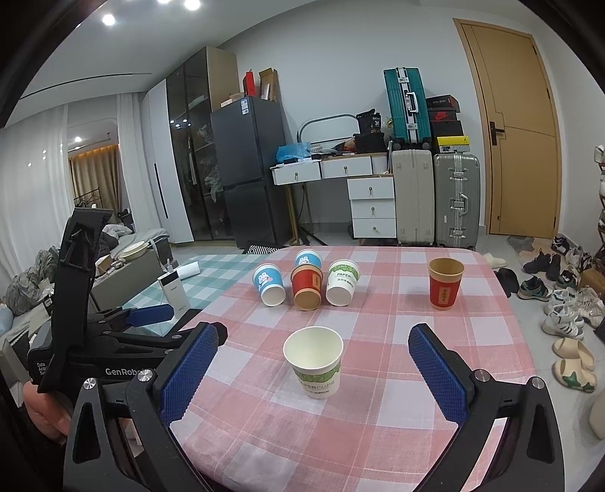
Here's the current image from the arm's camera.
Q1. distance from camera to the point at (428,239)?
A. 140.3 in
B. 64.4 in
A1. B. 64.4 in

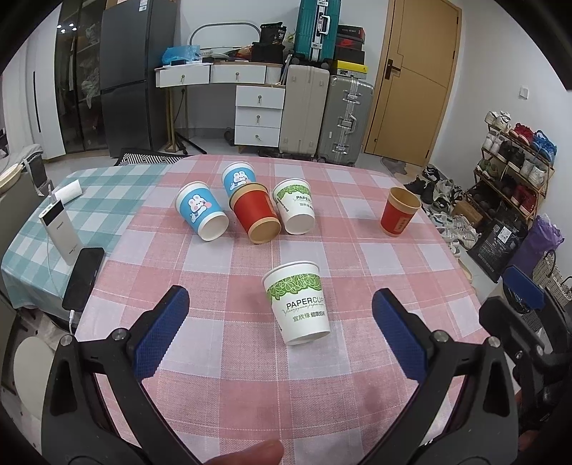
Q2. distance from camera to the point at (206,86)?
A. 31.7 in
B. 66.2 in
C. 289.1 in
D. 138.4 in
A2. B. 66.2 in

